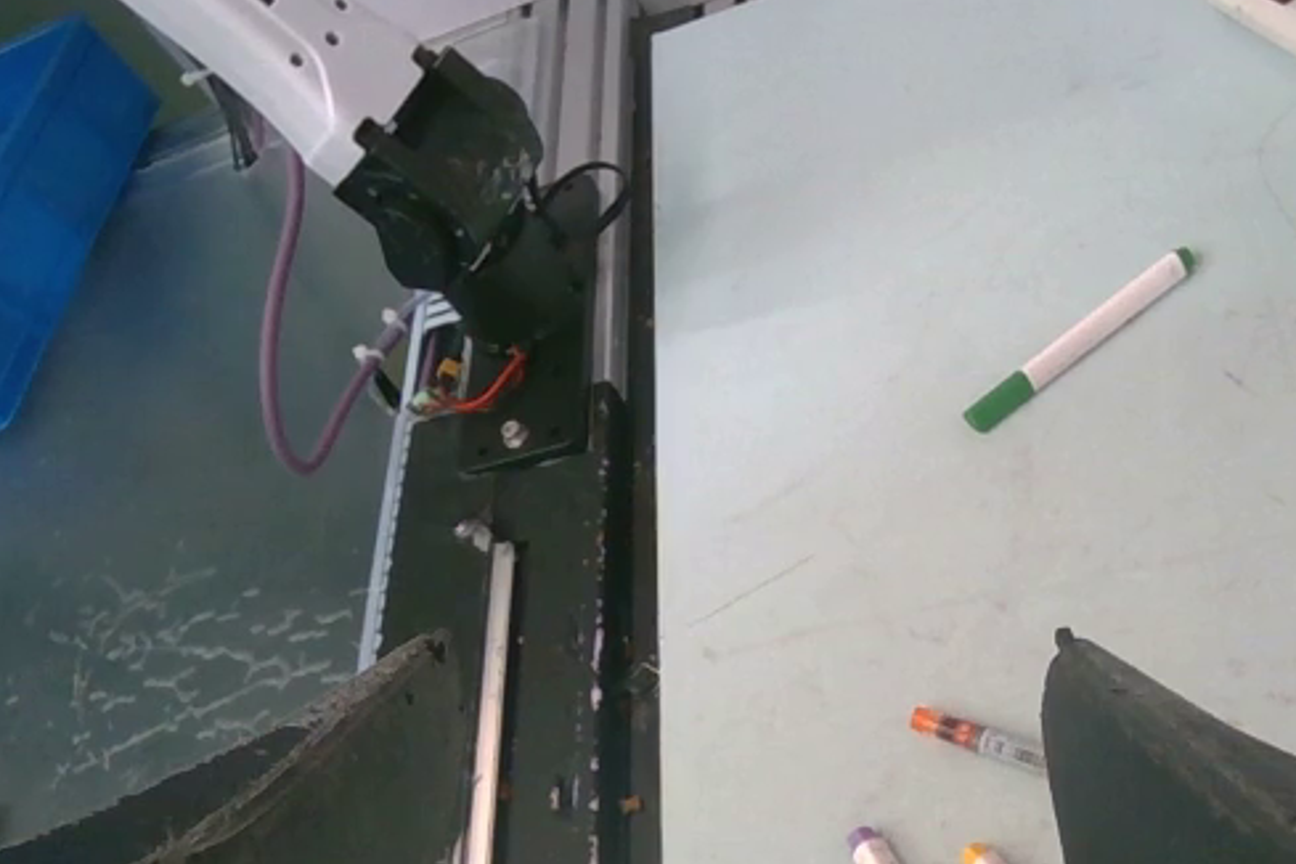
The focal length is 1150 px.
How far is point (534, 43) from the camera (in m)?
0.78
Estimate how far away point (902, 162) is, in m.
0.60
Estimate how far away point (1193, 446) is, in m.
0.46
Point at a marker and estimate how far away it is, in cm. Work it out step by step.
Position in the image: (1178, 263)
Edge pixels: (970, 425), (1191, 252)
Size in pixels = √((1191 - 970)² + (425 - 252)²) = 281 px
True size ≈ 12.3 cm
Depth = focal length · true size / size in pixels = 1150 · 12.3 / 281 = 50.3 cm
